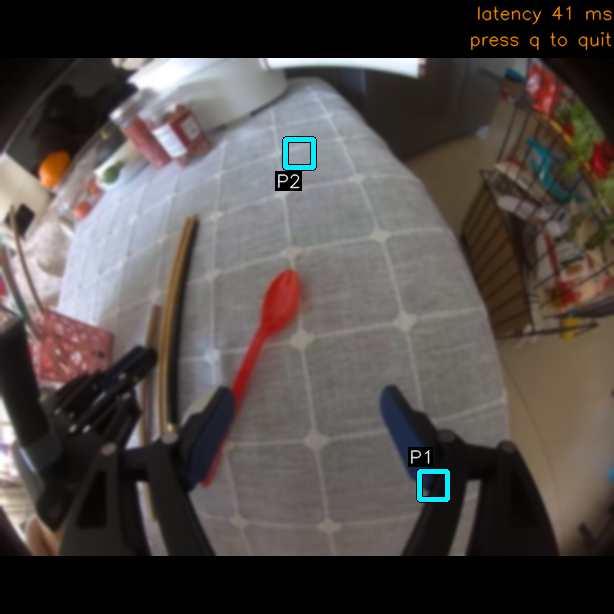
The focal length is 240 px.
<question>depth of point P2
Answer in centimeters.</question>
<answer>20.3 cm</answer>
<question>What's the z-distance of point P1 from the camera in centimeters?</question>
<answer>5.4 cm</answer>
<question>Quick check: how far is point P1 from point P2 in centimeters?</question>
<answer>28.4 cm</answer>
